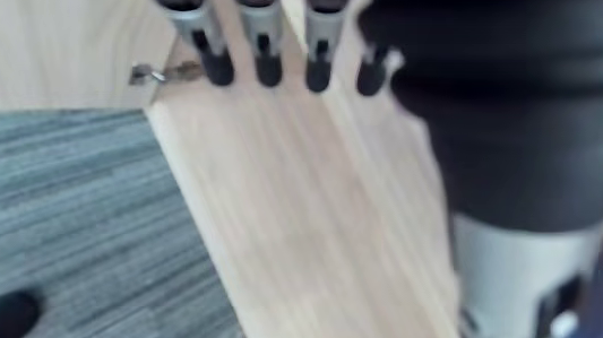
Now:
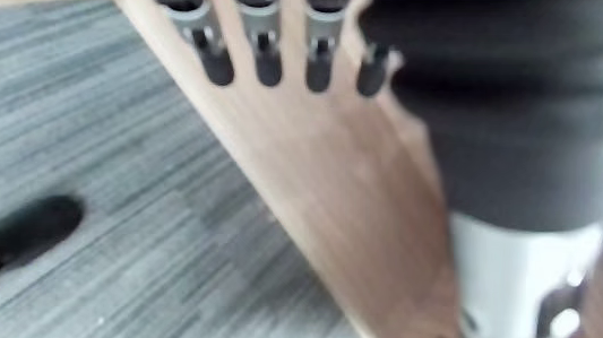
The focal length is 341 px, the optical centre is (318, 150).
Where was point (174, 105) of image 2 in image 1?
[172, 214]
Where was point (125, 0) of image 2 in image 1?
[151, 111]
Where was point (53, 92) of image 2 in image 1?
[54, 191]
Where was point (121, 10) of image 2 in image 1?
[146, 118]
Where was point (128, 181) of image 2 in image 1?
[101, 293]
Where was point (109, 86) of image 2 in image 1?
[111, 189]
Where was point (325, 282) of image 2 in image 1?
out of view
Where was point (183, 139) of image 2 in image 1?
[172, 251]
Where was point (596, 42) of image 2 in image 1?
on the gripper
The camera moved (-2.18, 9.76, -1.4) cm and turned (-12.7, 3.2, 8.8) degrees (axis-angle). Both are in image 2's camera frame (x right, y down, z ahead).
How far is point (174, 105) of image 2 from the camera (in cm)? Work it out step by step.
Match in image 1: (172, 214)
Lens distortion: small
With the camera's turn undone = (172, 214) rotated by (12.7, -3.2, -8.8) degrees = (159, 162)
Parallax in y = 162 − 105 = 57 px
Pixels from centre = 162 − 150 = 12 px
Depth = (focal length × move down − pixels from centre × move ahead) / parallax = (341 × 9.76 − 12 × (-1.4)) / 57 = (3328.16 − (-16.8)) / 57 = 3344.96 / 57 = 58.7 cm
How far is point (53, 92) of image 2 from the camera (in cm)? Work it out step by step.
Match in image 1: (54, 191)
Lens distortion: small
With the camera's turn undone = (54, 191) rotated by (12.7, -3.2, -8.8) degrees = (31, 158)
Parallax in y = 158 − 92 = 66 px
Pixels from centre = 158 − 150 = 8 px
Depth = (focal length × move down − pixels from centre × move ahead) / parallax = (341 × 9.76 − 8 × (-1.4)) / 66 = (3328.16 − (-11.2)) / 66 = 3339.36 / 66 = 50.6 cm
